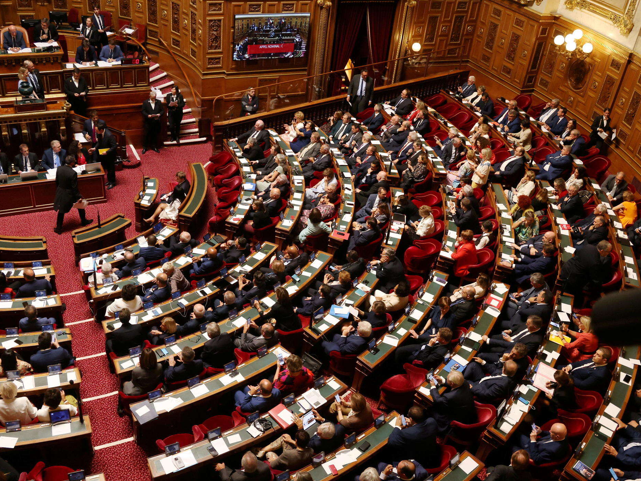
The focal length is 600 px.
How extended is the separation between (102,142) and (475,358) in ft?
32.6

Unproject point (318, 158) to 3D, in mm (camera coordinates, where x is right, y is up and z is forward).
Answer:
(-53, 1773, 13169)

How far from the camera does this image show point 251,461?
6.08 meters

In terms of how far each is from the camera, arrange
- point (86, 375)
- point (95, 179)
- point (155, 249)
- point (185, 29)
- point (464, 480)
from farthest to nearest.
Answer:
1. point (185, 29)
2. point (95, 179)
3. point (155, 249)
4. point (86, 375)
5. point (464, 480)

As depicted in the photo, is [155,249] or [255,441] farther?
[155,249]

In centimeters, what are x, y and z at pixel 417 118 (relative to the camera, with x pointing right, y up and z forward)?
(229, 286, 1438)

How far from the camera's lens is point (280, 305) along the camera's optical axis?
8390 millimetres

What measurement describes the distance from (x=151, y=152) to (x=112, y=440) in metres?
9.83

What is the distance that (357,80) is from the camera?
52.2 ft

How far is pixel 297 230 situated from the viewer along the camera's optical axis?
11.4 metres

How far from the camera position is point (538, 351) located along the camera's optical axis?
806 cm

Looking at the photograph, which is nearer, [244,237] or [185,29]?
[244,237]

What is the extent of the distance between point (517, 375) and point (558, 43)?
409 inches

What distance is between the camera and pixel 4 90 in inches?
567

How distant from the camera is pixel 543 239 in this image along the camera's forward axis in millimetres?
9890

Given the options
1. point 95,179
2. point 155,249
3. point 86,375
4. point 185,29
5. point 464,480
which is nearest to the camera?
point 464,480

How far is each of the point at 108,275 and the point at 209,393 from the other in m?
3.63

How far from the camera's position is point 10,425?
6635 millimetres

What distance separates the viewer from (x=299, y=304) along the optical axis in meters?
9.46

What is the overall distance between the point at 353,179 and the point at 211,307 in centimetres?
456

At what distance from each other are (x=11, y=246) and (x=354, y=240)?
19.9 ft

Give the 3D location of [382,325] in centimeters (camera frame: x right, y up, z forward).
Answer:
(89, -122, 860)

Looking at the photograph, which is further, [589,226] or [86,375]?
[589,226]
